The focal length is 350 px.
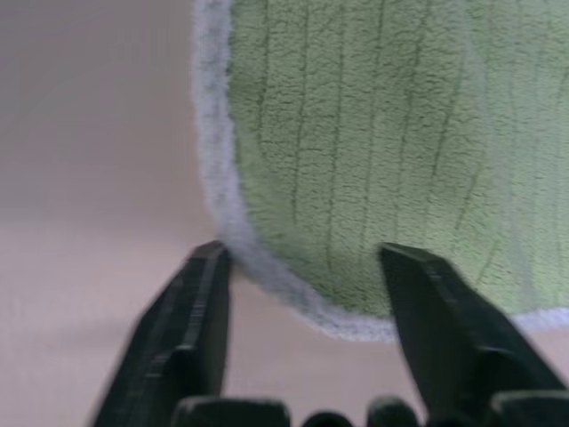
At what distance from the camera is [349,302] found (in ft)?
0.347

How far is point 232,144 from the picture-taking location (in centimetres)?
9.6

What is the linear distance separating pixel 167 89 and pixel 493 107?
0.102m

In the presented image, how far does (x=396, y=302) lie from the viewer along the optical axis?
89 millimetres

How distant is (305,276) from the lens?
102mm

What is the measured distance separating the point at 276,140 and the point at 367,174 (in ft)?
0.098

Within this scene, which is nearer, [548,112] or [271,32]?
[271,32]

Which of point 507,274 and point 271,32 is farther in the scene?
point 507,274

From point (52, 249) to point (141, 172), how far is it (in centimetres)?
3.3

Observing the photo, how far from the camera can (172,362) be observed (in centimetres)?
6.0

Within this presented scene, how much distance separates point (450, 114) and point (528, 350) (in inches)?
2.85

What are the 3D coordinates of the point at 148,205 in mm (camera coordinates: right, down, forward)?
(-38, -2, 101)

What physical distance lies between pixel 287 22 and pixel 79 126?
0.208 ft

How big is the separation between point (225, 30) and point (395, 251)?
7.4 cm

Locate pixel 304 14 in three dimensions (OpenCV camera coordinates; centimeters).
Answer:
(0.7, -5.4, 9.5)

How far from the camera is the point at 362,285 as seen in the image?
107mm

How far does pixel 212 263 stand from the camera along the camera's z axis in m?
0.084

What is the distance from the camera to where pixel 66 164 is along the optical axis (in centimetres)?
9.6

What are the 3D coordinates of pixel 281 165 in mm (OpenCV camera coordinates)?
(1, -14, 100)

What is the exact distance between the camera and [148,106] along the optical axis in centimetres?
9.7
